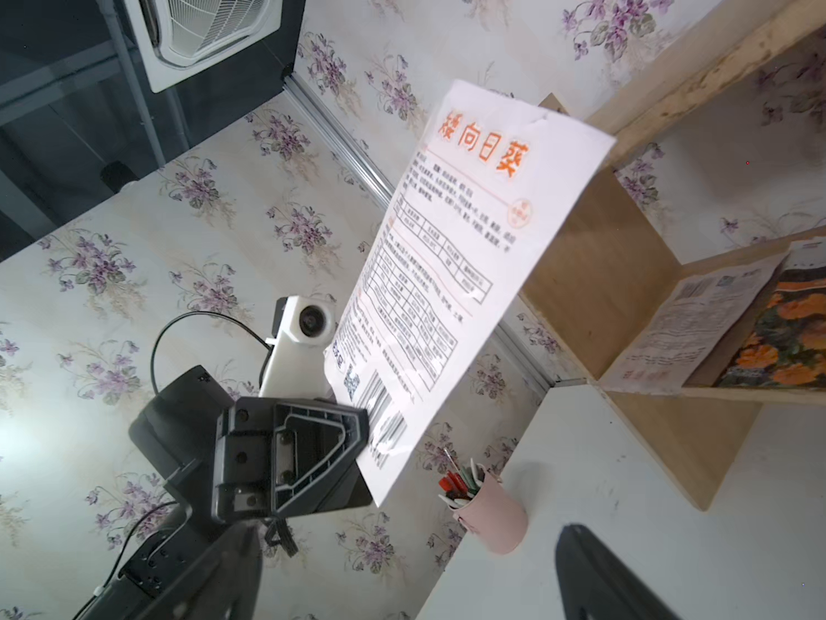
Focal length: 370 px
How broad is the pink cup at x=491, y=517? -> The real-world width of the pink cup at x=491, y=517 is close to 115 millimeters.
